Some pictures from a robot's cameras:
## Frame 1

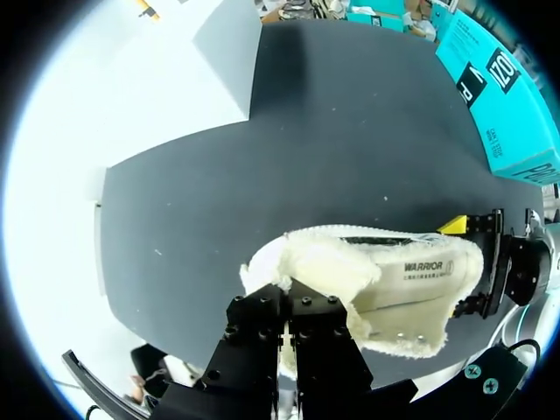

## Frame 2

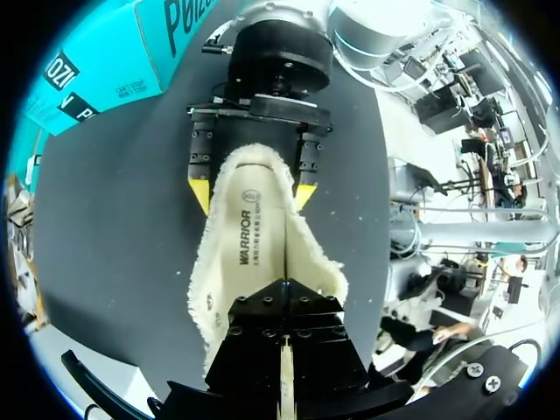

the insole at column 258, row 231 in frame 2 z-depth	17 cm.
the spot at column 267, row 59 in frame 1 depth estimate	22 cm.
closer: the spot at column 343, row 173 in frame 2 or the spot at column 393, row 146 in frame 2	The spot at column 343, row 173 in frame 2.
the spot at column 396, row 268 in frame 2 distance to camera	82 cm.
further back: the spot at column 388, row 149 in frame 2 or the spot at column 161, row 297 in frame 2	The spot at column 388, row 149 in frame 2.
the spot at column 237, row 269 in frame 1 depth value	21 cm.
